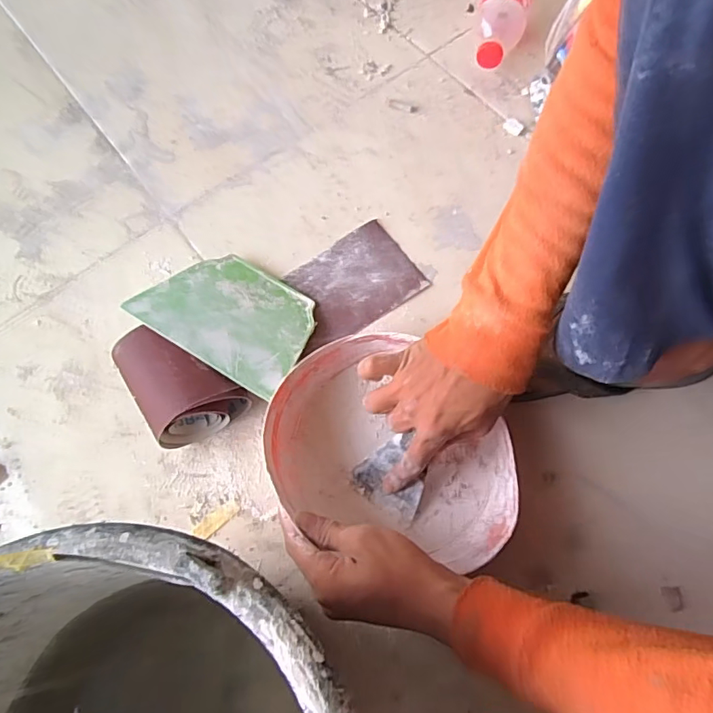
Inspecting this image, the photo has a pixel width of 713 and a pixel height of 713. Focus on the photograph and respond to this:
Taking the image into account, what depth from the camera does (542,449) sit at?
46.9cm

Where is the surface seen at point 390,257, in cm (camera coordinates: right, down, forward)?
(3.8, -10.8, 54.4)

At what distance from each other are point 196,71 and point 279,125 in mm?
146

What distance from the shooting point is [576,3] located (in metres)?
0.571

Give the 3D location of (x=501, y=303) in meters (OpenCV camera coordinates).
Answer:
(0.104, -0.038, 0.354)

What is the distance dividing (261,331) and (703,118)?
15.26 inches

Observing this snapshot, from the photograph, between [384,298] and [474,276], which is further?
[384,298]

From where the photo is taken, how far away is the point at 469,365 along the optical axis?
0.369m

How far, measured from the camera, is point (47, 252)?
1.867 ft

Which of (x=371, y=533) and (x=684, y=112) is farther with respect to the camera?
(x=371, y=533)

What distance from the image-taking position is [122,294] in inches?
21.55

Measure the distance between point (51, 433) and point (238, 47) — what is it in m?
0.548

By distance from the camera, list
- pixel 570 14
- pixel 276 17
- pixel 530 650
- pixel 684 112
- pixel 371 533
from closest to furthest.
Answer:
pixel 684 112
pixel 530 650
pixel 371 533
pixel 570 14
pixel 276 17

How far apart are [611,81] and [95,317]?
0.513 m

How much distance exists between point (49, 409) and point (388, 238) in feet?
1.308

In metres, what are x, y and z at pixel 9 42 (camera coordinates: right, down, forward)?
(-0.484, -0.438, 0.691)

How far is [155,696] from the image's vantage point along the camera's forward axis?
382 millimetres

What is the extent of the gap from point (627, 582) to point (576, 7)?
2.026ft

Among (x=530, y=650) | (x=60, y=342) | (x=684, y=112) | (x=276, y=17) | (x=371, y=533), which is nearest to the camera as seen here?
(x=684, y=112)

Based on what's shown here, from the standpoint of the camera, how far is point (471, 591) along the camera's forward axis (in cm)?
32.1

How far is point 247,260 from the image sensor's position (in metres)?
0.554

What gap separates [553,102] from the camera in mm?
329

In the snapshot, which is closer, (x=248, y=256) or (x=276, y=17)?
(x=248, y=256)
